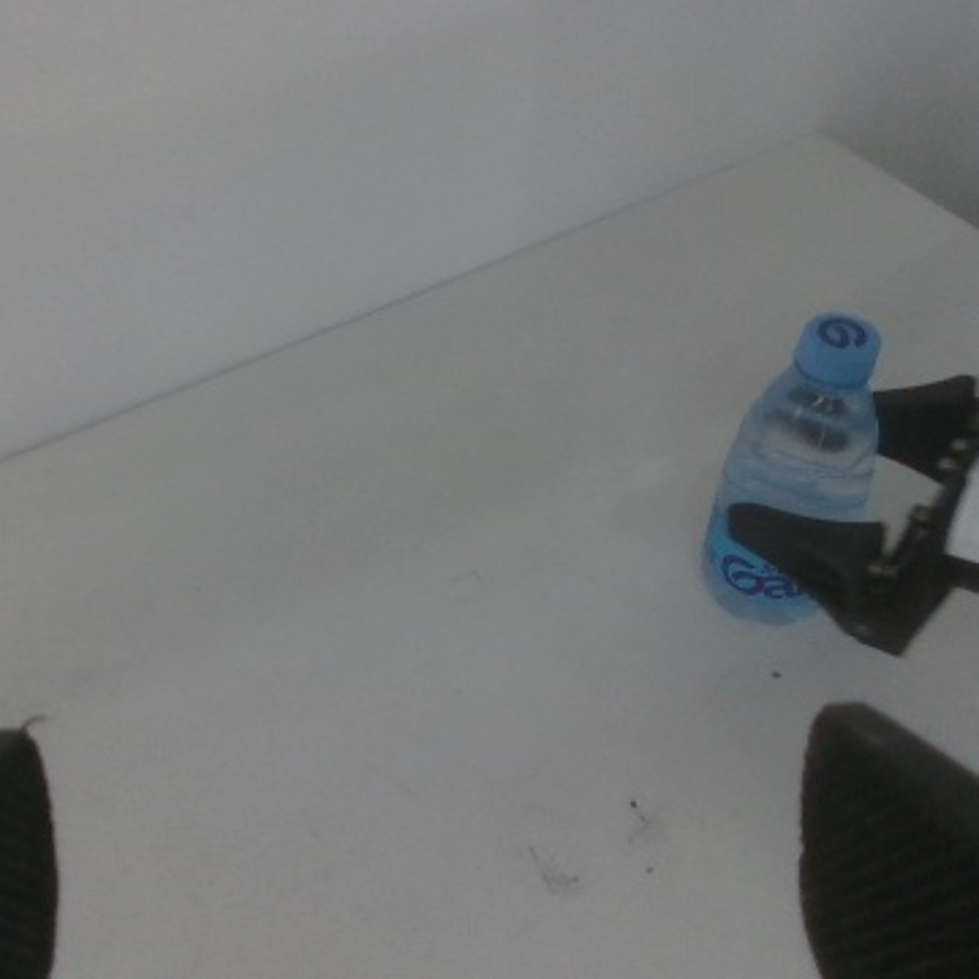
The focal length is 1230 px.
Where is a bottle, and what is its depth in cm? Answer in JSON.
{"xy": [803, 452], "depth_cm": 51.2}
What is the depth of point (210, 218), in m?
0.660
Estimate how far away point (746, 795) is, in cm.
54.1
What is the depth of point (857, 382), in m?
0.490
